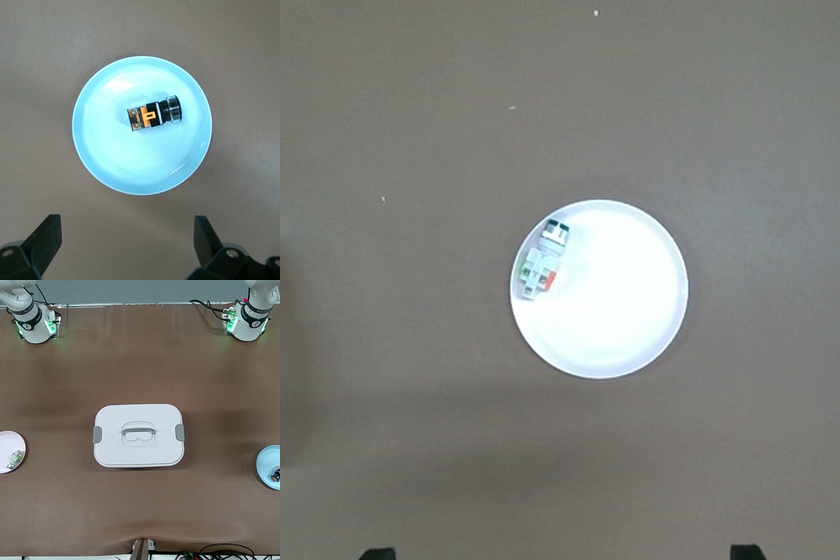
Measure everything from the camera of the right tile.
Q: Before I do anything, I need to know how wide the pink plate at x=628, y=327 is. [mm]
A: 184
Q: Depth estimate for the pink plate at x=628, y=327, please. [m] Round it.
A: 0.60
